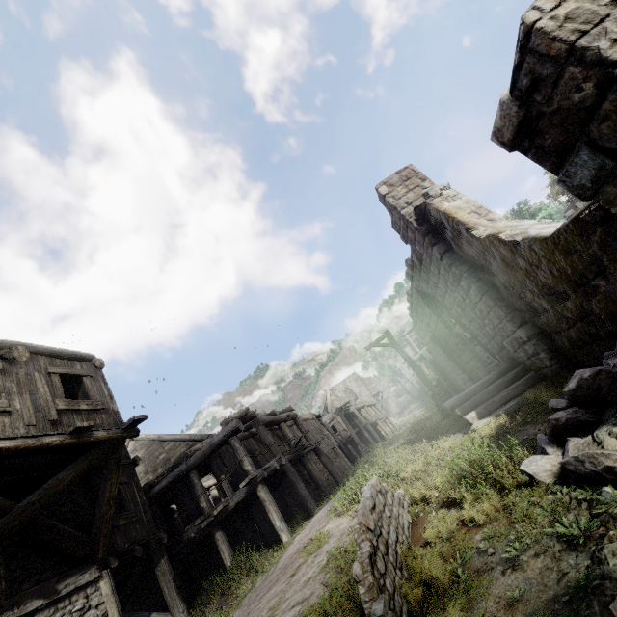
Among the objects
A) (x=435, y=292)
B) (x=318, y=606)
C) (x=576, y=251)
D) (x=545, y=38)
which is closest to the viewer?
(x=545, y=38)

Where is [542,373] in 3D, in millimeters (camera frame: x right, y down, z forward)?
(5740, 1598, 7574)

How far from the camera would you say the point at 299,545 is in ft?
28.0

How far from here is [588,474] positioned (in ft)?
10.6

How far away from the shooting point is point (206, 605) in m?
10.5

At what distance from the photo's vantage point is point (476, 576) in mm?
3260

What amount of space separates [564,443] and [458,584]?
2363mm

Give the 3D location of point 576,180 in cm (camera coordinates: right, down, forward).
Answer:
(304, -145, 351)

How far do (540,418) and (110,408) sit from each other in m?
11.2

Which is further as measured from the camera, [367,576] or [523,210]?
[523,210]

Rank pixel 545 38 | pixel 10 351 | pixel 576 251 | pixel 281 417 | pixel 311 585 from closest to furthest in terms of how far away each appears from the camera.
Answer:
pixel 545 38 → pixel 576 251 → pixel 311 585 → pixel 10 351 → pixel 281 417

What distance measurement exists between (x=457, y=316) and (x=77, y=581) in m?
13.6

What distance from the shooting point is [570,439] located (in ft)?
11.8

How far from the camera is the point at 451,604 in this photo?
294 cm

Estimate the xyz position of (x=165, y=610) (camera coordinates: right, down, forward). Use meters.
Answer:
(-6.36, 13.43, 13.71)

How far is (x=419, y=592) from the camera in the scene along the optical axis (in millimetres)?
3377

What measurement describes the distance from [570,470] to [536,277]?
366 cm

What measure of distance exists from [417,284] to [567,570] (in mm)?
10884

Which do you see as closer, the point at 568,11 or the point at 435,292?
the point at 568,11

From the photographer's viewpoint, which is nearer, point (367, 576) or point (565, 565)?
point (565, 565)

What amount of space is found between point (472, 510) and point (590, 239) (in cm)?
409

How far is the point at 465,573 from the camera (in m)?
3.43

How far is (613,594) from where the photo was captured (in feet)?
7.30
